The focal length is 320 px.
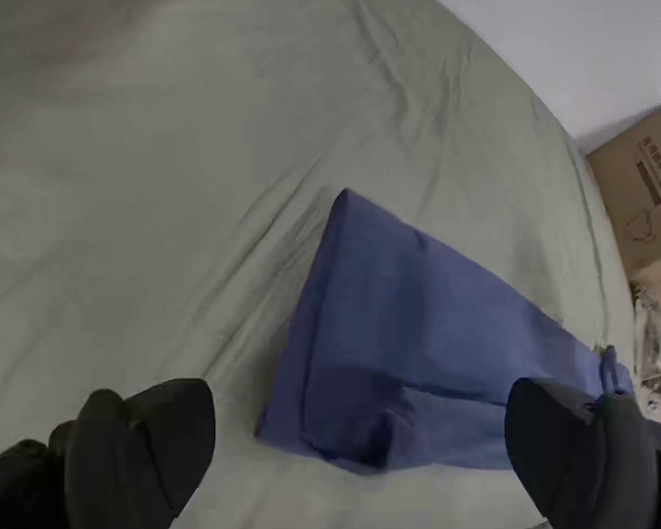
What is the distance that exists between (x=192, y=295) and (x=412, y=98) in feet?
1.19

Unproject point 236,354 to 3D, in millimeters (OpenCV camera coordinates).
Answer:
(-54, 51, 173)

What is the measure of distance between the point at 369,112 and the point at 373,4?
0.37 m

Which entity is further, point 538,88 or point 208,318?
point 538,88

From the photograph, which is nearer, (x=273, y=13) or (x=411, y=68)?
(x=273, y=13)

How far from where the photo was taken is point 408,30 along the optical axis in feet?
1.61

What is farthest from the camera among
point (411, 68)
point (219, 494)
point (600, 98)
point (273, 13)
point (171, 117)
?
point (600, 98)

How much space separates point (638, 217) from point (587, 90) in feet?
1.66

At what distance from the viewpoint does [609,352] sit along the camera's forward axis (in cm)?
42.9

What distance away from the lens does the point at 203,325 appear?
0.17 m

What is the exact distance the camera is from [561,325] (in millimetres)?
368

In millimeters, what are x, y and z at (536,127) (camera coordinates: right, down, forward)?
(538, -357, 671)

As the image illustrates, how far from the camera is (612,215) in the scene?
85.2 cm

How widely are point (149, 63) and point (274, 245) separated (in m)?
0.20

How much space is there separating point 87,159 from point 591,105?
142.8 centimetres

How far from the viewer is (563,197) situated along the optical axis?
0.57 metres

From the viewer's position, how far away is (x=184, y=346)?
0.16 meters

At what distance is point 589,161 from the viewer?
39.58 inches

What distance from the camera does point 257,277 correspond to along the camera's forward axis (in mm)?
196

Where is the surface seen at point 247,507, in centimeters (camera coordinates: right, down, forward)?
(-4.8, 13.4, 14.1)

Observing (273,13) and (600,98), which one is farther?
(600,98)

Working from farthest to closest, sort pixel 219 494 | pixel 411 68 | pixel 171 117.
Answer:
pixel 411 68 → pixel 171 117 → pixel 219 494

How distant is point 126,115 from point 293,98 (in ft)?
0.49
